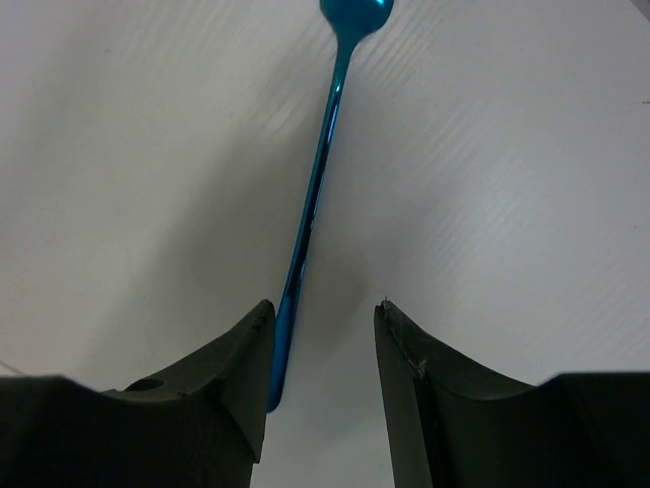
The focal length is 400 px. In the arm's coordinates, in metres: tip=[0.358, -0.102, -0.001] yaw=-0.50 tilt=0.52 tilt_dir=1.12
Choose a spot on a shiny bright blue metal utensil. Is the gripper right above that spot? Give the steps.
Shiny bright blue metal utensil: at (315, 193)
Going straight down, the gripper lands at: (326, 290)
Offset right in the picture ≈ -0.004 m
Offset up in the picture ≈ 0.040 m
Picture right, in the arm's axes = (cos(yaw), sin(yaw)) = (cos(-0.50), sin(-0.50)) = (0.878, -0.479)
Picture up, in the arm's axes = (-sin(yaw), cos(yaw)) = (0.479, 0.878)
Move = offset right * picture right + offset up * picture up = -0.004 * (0.878, -0.479) + 0.040 * (0.479, 0.878) = (0.016, 0.037) m
New position = tip + move = (0.358, -0.102) + (0.016, 0.037) = (0.374, -0.065) m
Distance to move = sqrt(0.016^2 + 0.037^2) = 0.040 m
Lined up (within 0.02 m)? 0.040 >= 0.02, so no
